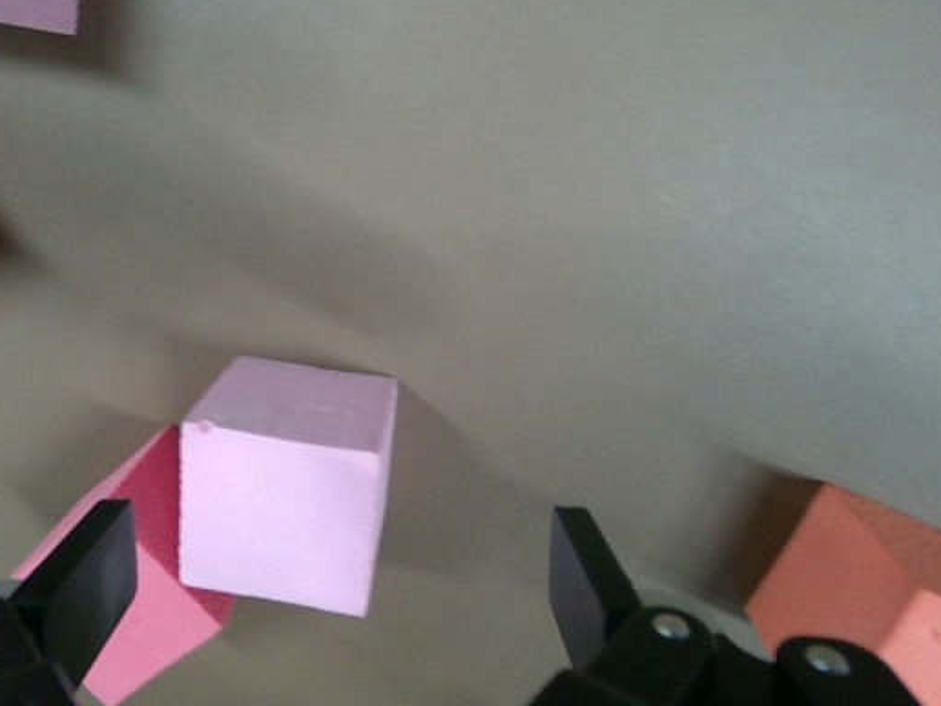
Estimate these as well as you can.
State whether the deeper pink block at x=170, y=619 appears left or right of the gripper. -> I'd say left.
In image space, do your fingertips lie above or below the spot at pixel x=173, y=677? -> The fingertips appear above the spot at pixel x=173, y=677 in the image.
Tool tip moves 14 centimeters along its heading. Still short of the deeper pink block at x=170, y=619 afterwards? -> No
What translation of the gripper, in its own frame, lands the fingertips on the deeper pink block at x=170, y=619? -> You'd move 6.4 centimeters to the left, 6.0 centimeters down and 6.8 centimeters forward.
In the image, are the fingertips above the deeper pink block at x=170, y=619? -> Yes.
